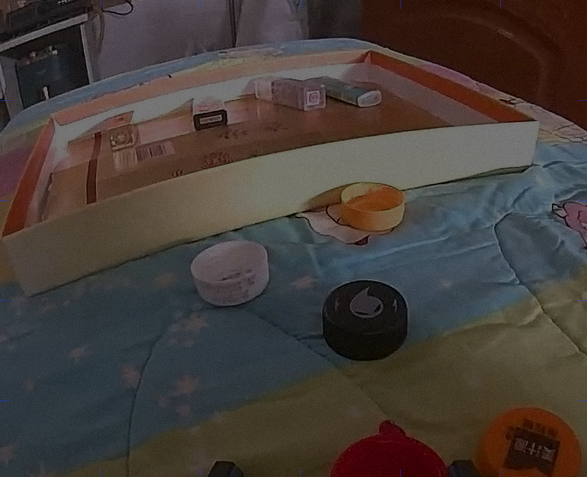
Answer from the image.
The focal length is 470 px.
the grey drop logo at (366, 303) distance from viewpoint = 15.8 cm.
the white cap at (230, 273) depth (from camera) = 17.9 cm.
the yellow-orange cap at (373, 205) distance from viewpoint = 22.3 cm.
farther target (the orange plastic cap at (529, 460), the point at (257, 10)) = The point at (257, 10).
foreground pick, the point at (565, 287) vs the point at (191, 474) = The point at (191, 474).
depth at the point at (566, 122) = 37.1 cm.
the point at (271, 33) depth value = 145.9 cm.
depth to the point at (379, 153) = 23.1 cm.
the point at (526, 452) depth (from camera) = 10.2 cm.
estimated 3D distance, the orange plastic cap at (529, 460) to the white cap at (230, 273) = 12.4 cm.
